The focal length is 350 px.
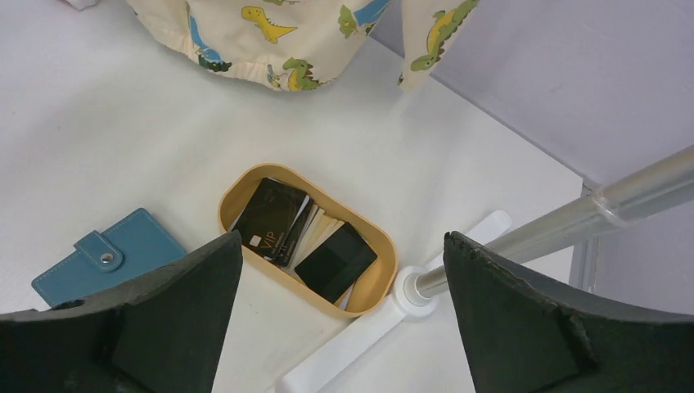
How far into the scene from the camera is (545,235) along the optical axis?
218mm

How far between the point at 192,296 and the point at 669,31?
585 mm

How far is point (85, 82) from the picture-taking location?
403 millimetres

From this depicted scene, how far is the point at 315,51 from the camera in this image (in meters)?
0.385

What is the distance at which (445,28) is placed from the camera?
1.151 feet

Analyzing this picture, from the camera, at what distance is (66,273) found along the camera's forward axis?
11.83 inches

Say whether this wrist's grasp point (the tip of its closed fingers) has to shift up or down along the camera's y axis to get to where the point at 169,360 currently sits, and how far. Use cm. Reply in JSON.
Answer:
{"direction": "down", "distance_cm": 2.4}

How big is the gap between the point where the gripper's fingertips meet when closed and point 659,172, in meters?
0.150

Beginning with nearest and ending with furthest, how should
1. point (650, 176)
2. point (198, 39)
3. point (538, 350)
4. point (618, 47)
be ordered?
point (538, 350) < point (650, 176) < point (198, 39) < point (618, 47)

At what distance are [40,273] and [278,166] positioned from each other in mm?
234

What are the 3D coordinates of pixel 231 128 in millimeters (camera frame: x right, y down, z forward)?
(-140, -85, 434)

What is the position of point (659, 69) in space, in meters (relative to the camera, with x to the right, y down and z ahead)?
(0.405, -0.166, 0.453)

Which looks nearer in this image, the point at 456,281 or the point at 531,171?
the point at 456,281

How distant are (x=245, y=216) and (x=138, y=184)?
118mm

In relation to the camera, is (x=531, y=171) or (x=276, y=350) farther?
(x=531, y=171)

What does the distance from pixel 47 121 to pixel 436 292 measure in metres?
0.441

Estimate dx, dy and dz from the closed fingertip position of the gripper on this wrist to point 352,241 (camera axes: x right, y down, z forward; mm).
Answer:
(9, 32, 244)

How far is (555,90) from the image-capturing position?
53.5 centimetres

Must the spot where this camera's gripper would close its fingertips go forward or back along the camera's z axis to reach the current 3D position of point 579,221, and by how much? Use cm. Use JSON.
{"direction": "forward", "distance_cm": 4.8}

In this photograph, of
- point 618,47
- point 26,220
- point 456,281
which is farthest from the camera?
point 618,47

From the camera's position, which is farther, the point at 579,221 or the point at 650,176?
the point at 579,221

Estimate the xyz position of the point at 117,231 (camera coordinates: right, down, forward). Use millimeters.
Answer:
(-212, 31, 327)

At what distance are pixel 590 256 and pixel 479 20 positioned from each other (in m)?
0.394

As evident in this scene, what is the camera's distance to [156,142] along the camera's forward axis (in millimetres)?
397

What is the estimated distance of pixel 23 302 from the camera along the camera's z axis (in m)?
0.298

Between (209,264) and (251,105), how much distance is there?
382mm

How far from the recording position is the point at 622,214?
0.588 ft
